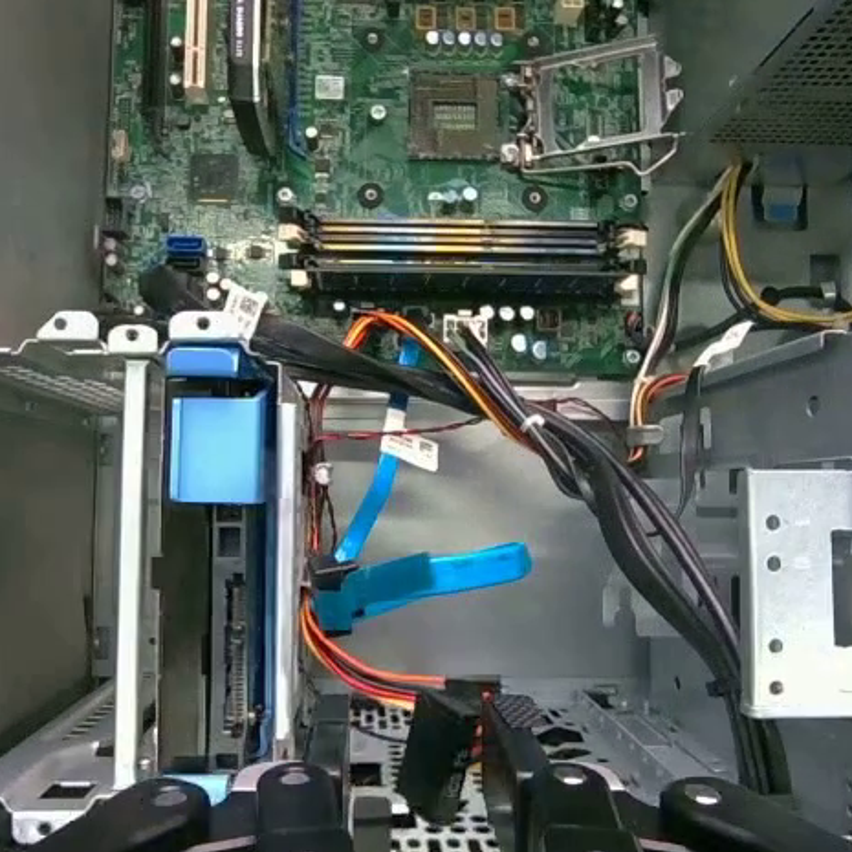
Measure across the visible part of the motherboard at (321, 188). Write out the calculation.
Actual size ≈ 24.3 cm
Endpoints: (107, 188), (642, 188)
Size in the image = 642 − 107 = 535 px
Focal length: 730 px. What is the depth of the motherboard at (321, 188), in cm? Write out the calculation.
Depth = focal length × actual size ÷ size in the image = 730 × 24.3 ÷ 535 = 33.2 cm
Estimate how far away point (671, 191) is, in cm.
34.2
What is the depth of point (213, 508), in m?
0.185
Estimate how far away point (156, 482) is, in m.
0.189
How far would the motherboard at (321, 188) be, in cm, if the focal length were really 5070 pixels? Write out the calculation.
Depth = focal length × actual size ÷ size in the image = 5070 × 24.3 ÷ 535 = 230.3 cm
